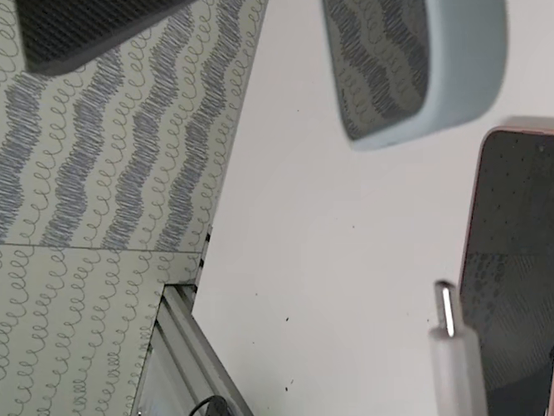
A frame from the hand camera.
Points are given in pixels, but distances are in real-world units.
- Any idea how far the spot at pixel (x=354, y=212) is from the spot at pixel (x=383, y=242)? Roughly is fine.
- They're about 4 cm apart.
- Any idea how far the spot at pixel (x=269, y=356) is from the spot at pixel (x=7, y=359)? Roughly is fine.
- They're about 37 cm apart.
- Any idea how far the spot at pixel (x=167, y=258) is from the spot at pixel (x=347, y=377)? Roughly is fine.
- They're about 41 cm apart.
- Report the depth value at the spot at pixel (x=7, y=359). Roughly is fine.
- Approximately 77 cm.
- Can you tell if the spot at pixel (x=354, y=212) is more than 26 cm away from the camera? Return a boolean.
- true
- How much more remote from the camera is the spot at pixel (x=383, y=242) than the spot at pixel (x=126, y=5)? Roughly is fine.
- Approximately 25 cm.
